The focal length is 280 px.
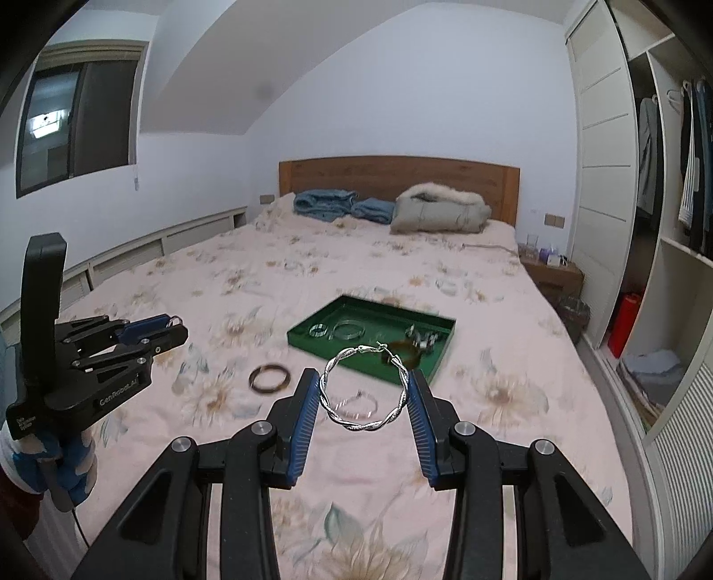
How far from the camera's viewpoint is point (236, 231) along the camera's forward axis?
1562mm

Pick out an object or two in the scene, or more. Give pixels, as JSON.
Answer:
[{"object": "thin silver bracelet", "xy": [357, 403]}, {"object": "dark brown bangle", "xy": [270, 378]}]

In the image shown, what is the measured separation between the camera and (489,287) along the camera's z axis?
85.4 cm

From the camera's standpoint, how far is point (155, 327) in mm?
188

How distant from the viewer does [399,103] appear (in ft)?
5.25

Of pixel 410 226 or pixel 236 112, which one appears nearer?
pixel 410 226

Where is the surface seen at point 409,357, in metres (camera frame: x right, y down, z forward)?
(0.088, 0.101, 0.515)

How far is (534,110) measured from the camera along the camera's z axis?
1294 millimetres

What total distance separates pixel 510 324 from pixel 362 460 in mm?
508

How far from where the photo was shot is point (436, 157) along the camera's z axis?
5.465 feet

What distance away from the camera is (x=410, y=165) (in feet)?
5.72

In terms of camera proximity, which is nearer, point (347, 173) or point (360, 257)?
point (360, 257)

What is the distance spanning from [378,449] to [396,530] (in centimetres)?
12.3

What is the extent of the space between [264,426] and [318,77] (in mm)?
2477

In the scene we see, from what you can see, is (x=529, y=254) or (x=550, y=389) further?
(x=529, y=254)

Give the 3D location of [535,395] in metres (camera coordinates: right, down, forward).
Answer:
(0.302, 0.159, 0.395)

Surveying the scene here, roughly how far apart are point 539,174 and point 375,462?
6.676 feet

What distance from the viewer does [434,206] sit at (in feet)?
4.62
